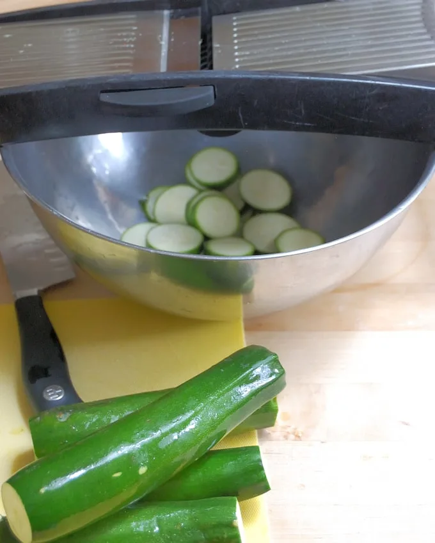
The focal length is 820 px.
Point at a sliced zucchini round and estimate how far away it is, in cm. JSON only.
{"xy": [267, 230], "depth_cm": 69.4}
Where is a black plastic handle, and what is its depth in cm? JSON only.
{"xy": [160, 100], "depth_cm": 53.5}
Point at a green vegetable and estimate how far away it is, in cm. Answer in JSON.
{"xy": [107, 413], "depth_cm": 54.4}
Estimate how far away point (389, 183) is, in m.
0.648
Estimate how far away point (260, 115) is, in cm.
54.4
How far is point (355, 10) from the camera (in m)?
0.694
